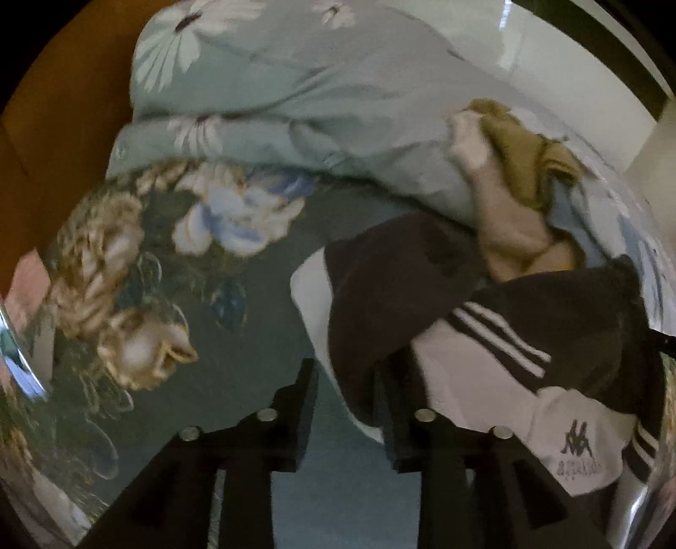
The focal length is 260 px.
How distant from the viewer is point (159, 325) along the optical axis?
19.9 cm

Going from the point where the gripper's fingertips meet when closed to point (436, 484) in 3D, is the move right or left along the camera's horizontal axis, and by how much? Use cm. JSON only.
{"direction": "right", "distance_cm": 2.6}

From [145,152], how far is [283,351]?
1.294 ft

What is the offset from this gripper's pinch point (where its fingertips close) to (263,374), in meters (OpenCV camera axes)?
(-0.058, 0.029, 0.054)

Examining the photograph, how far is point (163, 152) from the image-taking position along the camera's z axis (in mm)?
288

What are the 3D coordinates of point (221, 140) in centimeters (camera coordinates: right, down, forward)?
(-16.0, -20.6, 28.1)

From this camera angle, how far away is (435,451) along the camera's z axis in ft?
0.201

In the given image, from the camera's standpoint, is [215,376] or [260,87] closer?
[215,376]

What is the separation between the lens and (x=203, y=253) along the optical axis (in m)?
0.240

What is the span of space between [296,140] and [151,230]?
0.212 metres

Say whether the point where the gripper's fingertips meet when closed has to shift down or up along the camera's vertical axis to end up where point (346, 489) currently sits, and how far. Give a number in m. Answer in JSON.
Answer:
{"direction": "down", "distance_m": 0.118}

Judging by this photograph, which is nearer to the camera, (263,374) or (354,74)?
(263,374)

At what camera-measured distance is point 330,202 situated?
274mm

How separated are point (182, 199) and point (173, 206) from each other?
0.052 feet

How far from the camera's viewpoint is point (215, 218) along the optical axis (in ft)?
0.865

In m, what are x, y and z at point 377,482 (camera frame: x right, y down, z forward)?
(0.030, 0.148, 0.159)

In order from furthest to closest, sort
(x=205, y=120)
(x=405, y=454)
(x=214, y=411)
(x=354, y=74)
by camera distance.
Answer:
(x=205, y=120) > (x=354, y=74) > (x=214, y=411) > (x=405, y=454)

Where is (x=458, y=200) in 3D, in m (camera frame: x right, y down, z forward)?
(0.130, -0.099, 0.246)

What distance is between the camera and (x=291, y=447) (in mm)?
71

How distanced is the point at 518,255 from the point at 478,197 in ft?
0.239

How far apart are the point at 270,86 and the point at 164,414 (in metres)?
0.370

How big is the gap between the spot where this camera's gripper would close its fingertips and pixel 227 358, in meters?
0.108

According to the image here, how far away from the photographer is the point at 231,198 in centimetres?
27.9

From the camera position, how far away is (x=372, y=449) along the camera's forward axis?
0.542 feet

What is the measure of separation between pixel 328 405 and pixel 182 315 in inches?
6.02

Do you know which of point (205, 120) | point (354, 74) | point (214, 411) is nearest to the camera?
point (214, 411)
